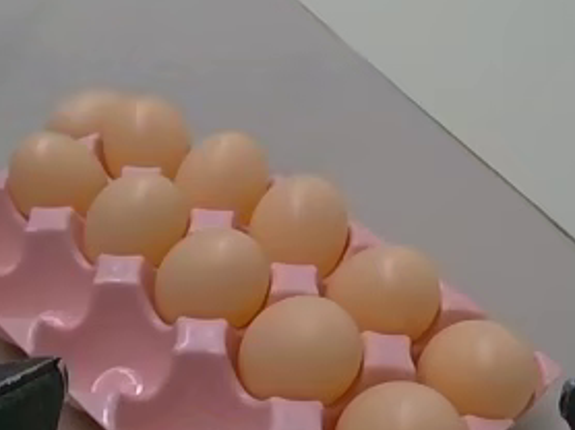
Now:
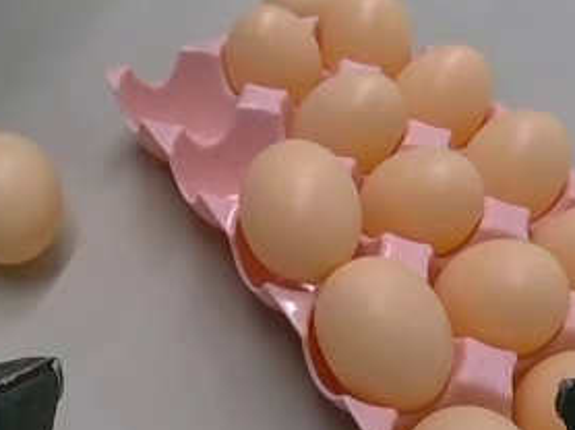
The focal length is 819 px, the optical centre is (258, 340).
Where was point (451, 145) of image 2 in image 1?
[235, 224]
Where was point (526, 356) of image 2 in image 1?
[335, 402]
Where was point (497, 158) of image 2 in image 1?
[278, 225]
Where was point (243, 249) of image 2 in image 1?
hidden
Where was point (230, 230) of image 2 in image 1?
[30, 347]
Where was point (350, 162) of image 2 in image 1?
[139, 259]
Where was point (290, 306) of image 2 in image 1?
[98, 407]
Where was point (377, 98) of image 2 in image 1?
[154, 195]
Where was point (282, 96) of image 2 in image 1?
[68, 212]
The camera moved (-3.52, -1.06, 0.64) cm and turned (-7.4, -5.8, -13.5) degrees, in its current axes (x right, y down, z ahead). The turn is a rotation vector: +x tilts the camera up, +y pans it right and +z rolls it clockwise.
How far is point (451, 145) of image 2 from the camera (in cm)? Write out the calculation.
In image 1: (235, 224)
Lens distortion: small
Corrected for the turn = (235, 224) rotated by (7.4, 5.8, 13.5) degrees = (359, 121)
Disparity in x = 359 − 451 = -92 px
Pixels from centre = 359 − 258 = 101 px
Depth = (focal length × move right − pixels from centre × move ahead) ÷ disparity = (819 × (-3.52) − 101 × 0.64) ÷ (-92) = (-2882.88 − 64.64) ÷ (-92) = -2947.52 ÷ (-92) = 32.0 cm
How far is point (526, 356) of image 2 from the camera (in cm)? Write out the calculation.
In image 1: (335, 402)
Lens distortion: small
Corrected for the turn = (335, 402) rotated by (7.4, 5.8, 13.5) degrees = (414, 323)
Disparity in x = 414 − 526 = -112 px
Pixels from centre = 414 − 258 = 156 px
Depth = (focal length × move right − pixels from centre × move ahead) ÷ disparity = (819 × (-3.52) − 156 × 0.64) ÷ (-112) = (-2882.88 − 99.84) ÷ (-112) = -2982.72 ÷ (-112) = 26.6 cm
